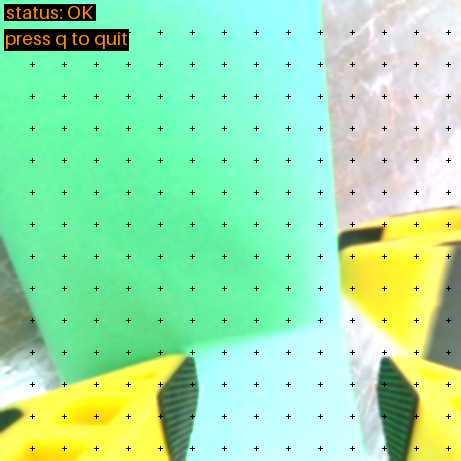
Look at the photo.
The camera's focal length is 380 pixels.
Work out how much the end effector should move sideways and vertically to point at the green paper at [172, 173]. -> Left by 2.6 cm, up by 4.7 cm.
